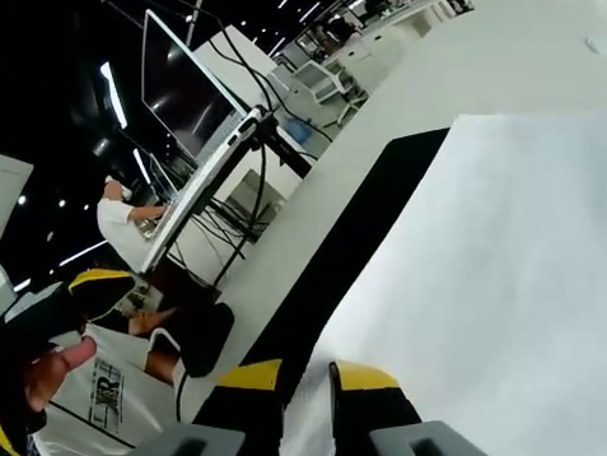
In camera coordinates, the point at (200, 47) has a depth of 3456mm.
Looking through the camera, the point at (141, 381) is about 486mm away.
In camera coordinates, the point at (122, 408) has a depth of 390mm.
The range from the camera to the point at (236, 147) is 339mm.
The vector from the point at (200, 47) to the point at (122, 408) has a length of 4735mm.
